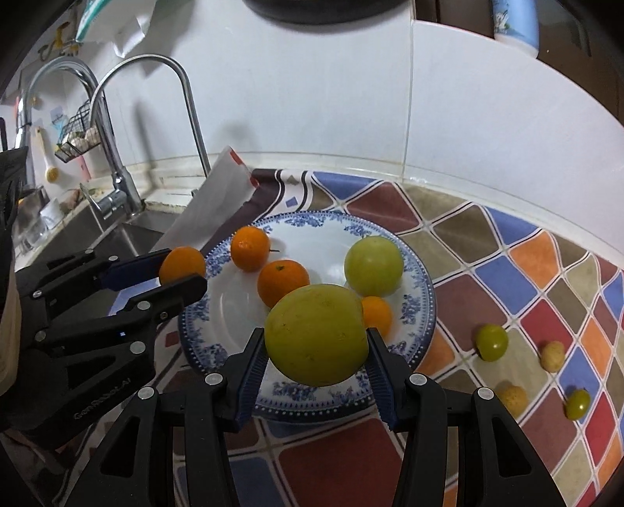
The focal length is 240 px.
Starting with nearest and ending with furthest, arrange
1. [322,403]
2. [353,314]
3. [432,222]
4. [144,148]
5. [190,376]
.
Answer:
[353,314] → [322,403] → [190,376] → [432,222] → [144,148]

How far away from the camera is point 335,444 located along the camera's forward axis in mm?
118

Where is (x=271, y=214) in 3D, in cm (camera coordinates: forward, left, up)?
(29.5, 5.6, 6.8)

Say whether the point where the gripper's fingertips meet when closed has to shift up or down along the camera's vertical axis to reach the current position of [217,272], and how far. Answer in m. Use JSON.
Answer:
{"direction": "up", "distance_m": 0.032}

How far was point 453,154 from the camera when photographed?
220mm

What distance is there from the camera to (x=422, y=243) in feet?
0.797

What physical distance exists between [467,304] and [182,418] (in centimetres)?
22.0

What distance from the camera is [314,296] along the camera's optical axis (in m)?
0.095

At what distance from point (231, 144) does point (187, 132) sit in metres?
0.103

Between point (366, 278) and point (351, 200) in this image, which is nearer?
point (366, 278)

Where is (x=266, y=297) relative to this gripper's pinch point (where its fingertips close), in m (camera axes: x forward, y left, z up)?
(0.047, 0.038, 0.014)

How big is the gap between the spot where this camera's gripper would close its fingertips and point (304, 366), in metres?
0.044

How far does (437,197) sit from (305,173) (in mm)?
160

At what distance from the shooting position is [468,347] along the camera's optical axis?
0.510ft

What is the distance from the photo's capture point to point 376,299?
161 mm

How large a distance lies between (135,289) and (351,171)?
292mm

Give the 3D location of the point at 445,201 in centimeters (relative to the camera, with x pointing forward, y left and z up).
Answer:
(23.6, -14.7, 7.5)

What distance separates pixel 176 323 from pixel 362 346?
17.3 centimetres

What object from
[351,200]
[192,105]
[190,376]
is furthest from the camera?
[351,200]

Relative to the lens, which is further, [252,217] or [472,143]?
[252,217]

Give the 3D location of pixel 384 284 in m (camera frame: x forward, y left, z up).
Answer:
(0.178, -0.052, -0.012)

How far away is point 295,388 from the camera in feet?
0.454

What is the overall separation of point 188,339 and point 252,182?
0.233 m

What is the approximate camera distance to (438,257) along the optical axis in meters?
0.227

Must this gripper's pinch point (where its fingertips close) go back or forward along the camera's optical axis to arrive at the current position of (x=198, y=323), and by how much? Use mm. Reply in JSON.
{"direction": "forward", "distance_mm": 43}

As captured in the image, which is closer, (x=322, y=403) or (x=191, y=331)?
(x=322, y=403)

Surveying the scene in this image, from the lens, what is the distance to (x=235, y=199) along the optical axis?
296 millimetres
